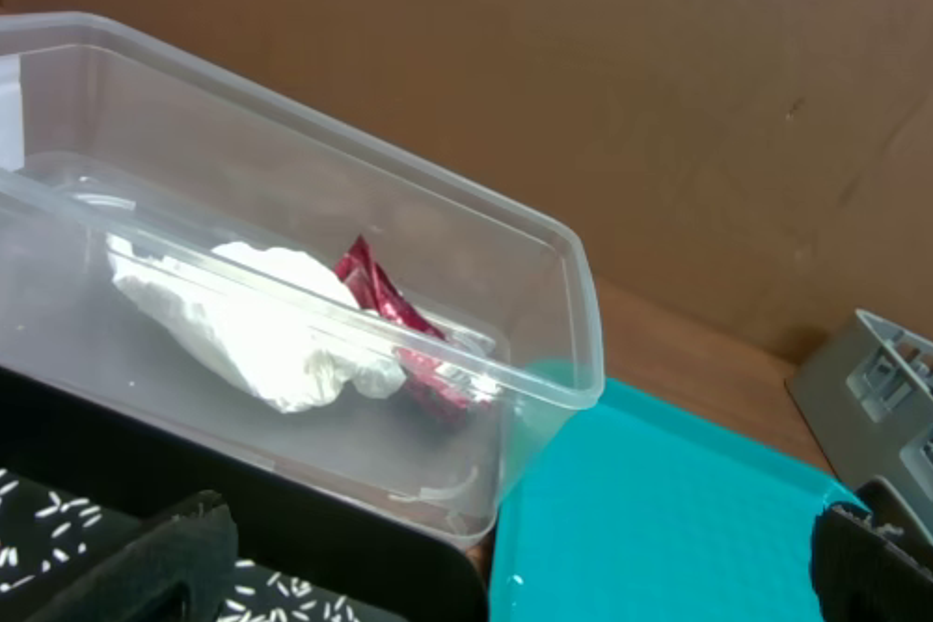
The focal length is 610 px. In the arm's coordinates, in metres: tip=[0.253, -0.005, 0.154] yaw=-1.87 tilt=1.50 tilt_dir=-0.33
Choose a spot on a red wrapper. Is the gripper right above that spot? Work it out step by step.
Red wrapper: at (440, 388)
Where the gripper would land: below the picture
Error right in the picture ≈ 0.001 m
Error up in the picture ≈ 0.130 m
Picture right, in the arm's axes = (cos(yaw), sin(yaw)) = (cos(-1.87), sin(-1.87)) = (-0.295, -0.956)
Picture up, in the arm's axes = (-sin(yaw), cos(yaw)) = (0.956, -0.295)
Move = error right × picture right + error up × picture up = 0.001 × (-0.295, -0.956) + 0.130 × (0.956, -0.295) = (0.124, -0.039) m
Goal = tip + move = (0.253, -0.005) + (0.124, -0.039) = (0.377, -0.044) m
Distance to move = √(0.124² + (-0.039)²) = 0.130 m
Lined up (within 0.02 m)? 0.130 ≥ 0.02, so no
